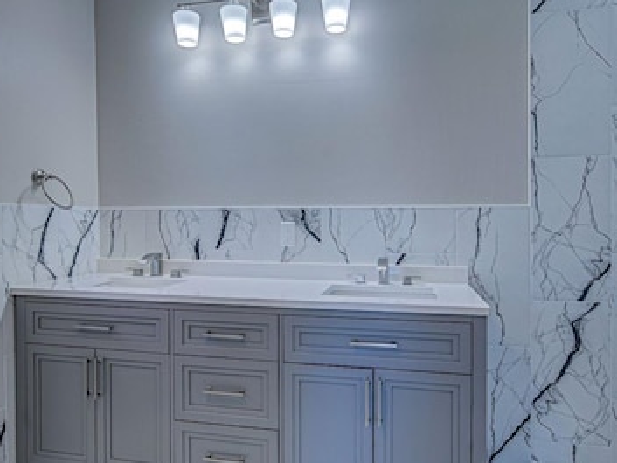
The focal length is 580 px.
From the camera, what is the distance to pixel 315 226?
9.01ft

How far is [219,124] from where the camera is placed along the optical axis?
282 centimetres

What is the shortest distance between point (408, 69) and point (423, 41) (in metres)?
0.14

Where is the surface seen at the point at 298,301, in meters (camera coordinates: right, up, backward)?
(-0.04, -0.25, -2.09)

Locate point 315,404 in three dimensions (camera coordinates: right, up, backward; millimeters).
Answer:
(17, -622, -2108)

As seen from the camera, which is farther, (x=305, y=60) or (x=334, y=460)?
(x=305, y=60)

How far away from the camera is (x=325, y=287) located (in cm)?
248

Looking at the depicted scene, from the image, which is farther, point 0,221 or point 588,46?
point 588,46

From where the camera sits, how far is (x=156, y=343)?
2.19 metres

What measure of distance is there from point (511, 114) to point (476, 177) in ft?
0.99

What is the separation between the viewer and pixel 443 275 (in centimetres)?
267

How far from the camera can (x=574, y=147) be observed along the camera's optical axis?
104 inches

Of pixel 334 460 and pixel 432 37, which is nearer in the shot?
pixel 334 460

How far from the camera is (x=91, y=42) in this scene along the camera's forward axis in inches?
113

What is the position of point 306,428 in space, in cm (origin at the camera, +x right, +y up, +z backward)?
(-1, -71, -211)

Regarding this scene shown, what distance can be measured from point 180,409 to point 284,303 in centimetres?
59

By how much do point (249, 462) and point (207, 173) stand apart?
1363mm

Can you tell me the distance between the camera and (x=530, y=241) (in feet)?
8.72

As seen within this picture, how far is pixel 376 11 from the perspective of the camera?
270 cm

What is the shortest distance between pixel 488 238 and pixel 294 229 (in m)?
0.85

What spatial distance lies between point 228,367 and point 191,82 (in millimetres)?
1450
